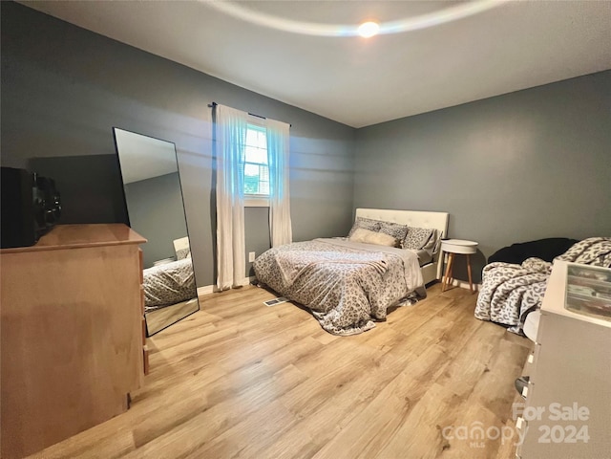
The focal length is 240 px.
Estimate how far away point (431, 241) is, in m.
3.271
